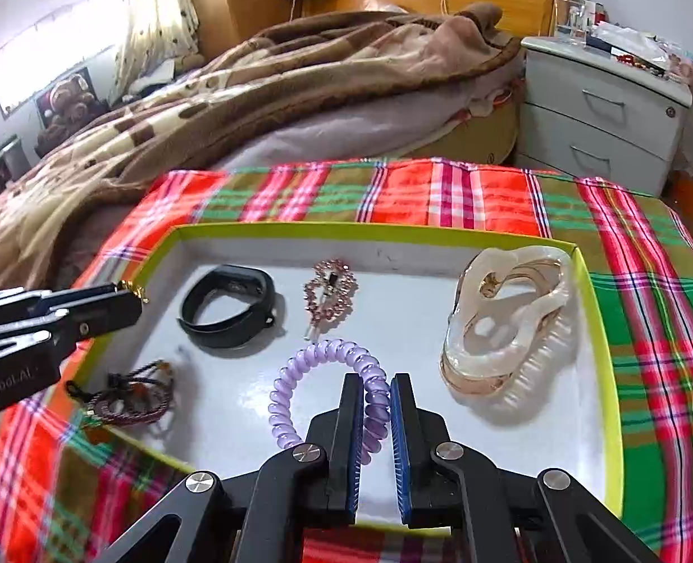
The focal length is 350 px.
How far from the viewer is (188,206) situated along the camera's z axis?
0.308 m

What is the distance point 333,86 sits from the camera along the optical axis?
0.521 metres

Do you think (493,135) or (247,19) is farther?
(247,19)

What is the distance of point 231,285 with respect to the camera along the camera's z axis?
218 millimetres

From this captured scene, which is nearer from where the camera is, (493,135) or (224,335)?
(224,335)

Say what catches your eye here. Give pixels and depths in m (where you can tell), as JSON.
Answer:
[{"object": "plaid cloth", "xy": [673, 348]}, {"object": "pink rhinestone clip", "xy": [328, 292], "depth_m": 0.203}, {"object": "beaded bracelet", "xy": [134, 396]}, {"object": "grey nightstand", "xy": [600, 112], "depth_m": 0.525}, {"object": "brown blanket", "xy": [241, 90]}, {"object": "black band", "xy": [229, 306]}]

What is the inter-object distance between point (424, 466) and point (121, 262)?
311 mm

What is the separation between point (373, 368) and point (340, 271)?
9.8cm

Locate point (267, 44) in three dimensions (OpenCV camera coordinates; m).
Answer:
(-0.319, -0.910, 1.077)

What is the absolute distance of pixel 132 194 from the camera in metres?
0.413

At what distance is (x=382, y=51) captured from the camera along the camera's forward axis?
0.829 metres

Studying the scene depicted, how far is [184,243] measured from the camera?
0.808ft

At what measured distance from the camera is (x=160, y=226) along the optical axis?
0.294 meters

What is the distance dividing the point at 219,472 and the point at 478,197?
0.254m

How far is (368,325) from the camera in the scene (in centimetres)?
18.9

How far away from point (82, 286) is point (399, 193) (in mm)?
304

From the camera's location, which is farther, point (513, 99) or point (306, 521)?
point (513, 99)

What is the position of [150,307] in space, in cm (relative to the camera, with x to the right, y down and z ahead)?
(-14.0, 1.7, 21.7)
